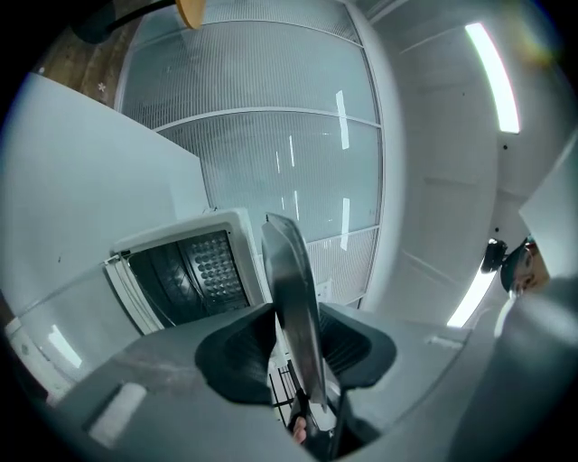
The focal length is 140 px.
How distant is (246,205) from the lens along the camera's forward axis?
0.910 metres

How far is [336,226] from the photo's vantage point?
1202 mm

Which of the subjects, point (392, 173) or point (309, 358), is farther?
point (392, 173)

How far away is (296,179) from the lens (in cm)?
96.2

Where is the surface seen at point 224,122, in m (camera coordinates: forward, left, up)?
(0.693, 0.446, 0.731)

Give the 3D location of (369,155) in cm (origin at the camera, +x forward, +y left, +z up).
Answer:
(108.8, -73.6, 73.7)

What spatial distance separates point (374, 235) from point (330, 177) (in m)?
0.880

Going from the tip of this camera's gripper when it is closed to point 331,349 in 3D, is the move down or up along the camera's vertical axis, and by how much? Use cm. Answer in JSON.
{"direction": "down", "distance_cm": 3.3}

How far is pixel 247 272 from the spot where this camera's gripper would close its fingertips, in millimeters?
122

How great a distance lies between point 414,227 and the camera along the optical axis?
163.1 centimetres

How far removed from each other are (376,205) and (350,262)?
0.675 m

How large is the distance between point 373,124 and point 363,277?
5.745ft

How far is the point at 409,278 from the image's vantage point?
1804mm

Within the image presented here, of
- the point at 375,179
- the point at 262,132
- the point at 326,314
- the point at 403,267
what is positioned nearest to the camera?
the point at 326,314

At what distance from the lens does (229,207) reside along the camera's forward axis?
2.887 ft

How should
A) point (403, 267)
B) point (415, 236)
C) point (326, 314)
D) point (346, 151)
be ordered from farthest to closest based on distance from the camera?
point (403, 267) → point (415, 236) → point (346, 151) → point (326, 314)

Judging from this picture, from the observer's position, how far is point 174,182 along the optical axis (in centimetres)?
41.3

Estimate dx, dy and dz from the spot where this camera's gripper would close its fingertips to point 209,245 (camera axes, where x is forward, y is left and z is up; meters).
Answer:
(0.279, 0.270, 0.012)

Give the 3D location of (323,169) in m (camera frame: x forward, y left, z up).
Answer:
(1.001, -0.249, 0.504)

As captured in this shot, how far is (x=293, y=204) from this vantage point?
101.3cm

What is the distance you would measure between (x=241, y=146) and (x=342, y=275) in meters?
1.542

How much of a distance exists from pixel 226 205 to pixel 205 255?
57.0 cm

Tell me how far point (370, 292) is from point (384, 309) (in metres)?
1.034

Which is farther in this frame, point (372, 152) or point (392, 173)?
point (392, 173)

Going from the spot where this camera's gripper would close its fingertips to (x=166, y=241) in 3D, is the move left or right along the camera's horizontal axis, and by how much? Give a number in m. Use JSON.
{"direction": "left", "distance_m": 0.199}

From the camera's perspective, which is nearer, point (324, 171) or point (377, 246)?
point (324, 171)

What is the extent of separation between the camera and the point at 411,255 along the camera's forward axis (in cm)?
168.2
